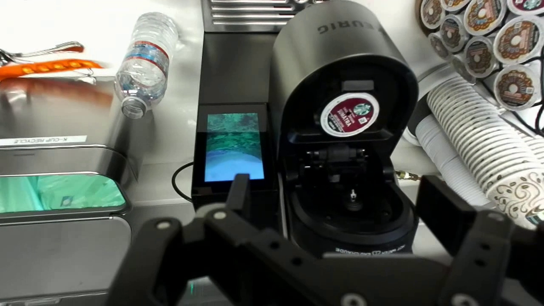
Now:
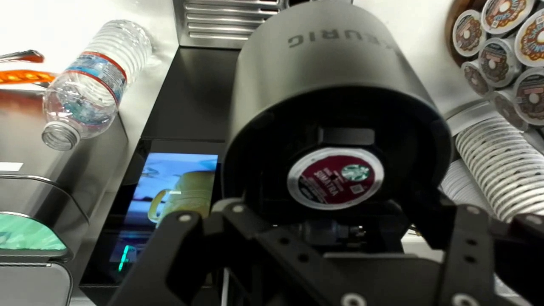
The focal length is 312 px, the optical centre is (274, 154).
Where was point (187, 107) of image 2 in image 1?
[225, 80]
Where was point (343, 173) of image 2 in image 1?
[354, 110]
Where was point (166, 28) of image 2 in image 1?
[192, 17]
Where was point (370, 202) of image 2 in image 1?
[370, 131]
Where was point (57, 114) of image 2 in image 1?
[128, 91]
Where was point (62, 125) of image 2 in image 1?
[136, 99]
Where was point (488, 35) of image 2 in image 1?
[446, 11]
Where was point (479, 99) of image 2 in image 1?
[443, 62]
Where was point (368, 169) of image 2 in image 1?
[369, 106]
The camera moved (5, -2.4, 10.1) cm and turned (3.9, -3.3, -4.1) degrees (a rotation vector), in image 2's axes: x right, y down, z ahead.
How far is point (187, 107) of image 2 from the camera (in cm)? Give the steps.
In image 1: (225, 80)
Lens distortion: small
With the camera's turn undone = (225, 80) rotated by (-3.9, 3.3, 4.1) degrees = (248, 100)
Shift in x = 248 − 187 = 61 px
Pixels from centre = 248 − 274 = -26 px
Depth = (focal length × move right − pixels from centre × move ahead) / shift = (312 × 5 − (-26) × 10.1) / 61 = (1560 − (-262.6)) / 61 = 1822.6 / 61 = 29.9 cm
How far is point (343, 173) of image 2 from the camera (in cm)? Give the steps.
In image 1: (354, 110)
Lens distortion: small
With the camera's turn undone = (354, 110) rotated by (-3.9, 3.3, 4.1) degrees = (375, 137)
Shift in y = 137 − 173 = -36 px
Pixels from centre = 137 − 154 = -17 px
Depth = (focal length × move down − pixels from centre × move ahead) / shift = (312 × (-2.4) − (-17) × 10.1) / (-36) = (-748.8 − (-171.7)) / (-36) = -577.1 / (-36) = 16.0 cm
